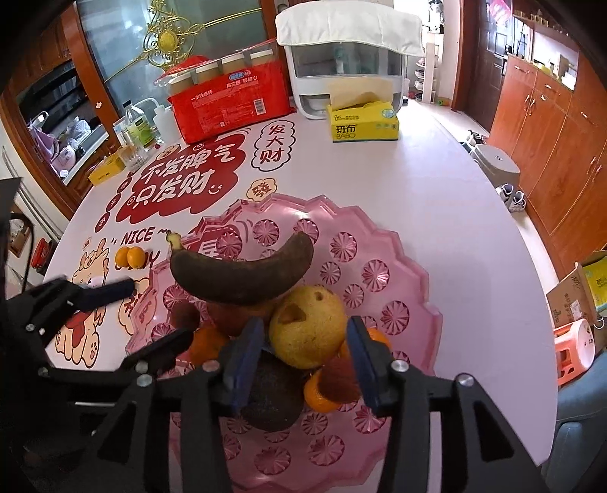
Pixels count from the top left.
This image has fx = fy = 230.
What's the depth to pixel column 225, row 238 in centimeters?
It's roughly 24.0 cm from the lens.

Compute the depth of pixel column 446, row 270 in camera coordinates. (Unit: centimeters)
Its depth is about 24.0 cm.

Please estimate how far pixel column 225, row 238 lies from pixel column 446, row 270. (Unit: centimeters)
It comes to 25.8 cm.

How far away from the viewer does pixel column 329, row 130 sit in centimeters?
43.2 cm, roughly.

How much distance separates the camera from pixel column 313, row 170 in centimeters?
I'd say 36.1 cm.

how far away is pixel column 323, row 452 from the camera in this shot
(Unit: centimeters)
It's 12.9 cm away.

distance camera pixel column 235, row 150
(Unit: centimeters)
43.8 cm from the camera.

